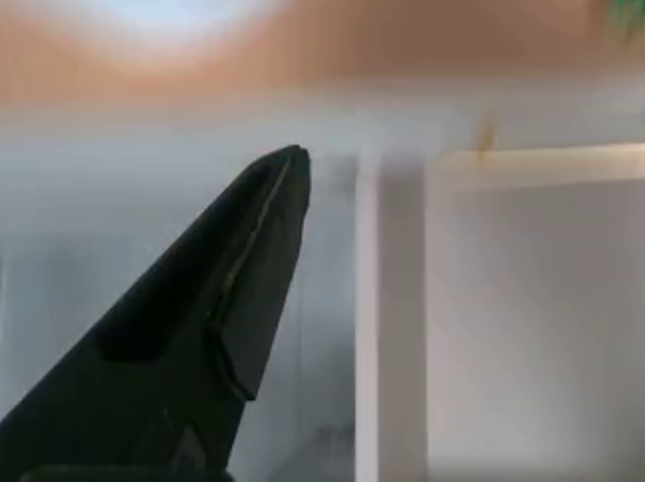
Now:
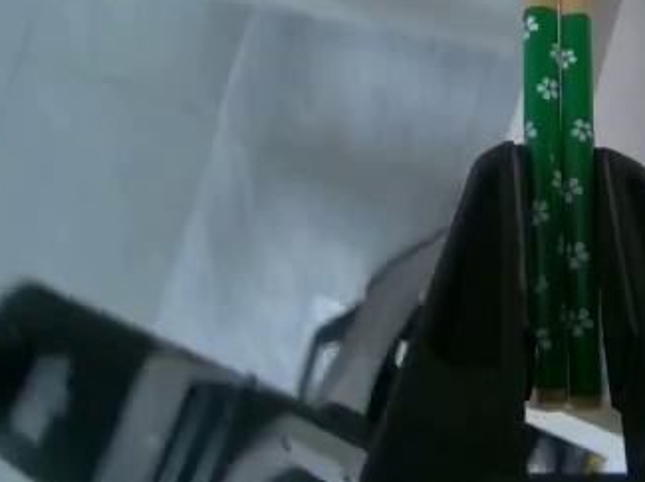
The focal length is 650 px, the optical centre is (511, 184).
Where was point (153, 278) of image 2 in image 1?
out of view
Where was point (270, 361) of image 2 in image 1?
out of view
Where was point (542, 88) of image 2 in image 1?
moved
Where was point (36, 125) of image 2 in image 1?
out of view
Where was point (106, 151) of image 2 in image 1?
out of view
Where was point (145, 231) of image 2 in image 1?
out of view
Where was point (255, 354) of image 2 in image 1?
out of view
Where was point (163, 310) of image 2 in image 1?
out of view
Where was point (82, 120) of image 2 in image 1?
out of view
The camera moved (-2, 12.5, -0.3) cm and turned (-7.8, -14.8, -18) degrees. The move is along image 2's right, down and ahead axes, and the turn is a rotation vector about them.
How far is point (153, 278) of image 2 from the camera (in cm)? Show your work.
Same point in image 1: out of view, so can't triangulate
Depth by eye ≈ 130.7 cm
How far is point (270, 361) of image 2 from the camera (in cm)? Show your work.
Same point in image 1: out of view, so can't triangulate
Depth by eye ≈ 122.4 cm
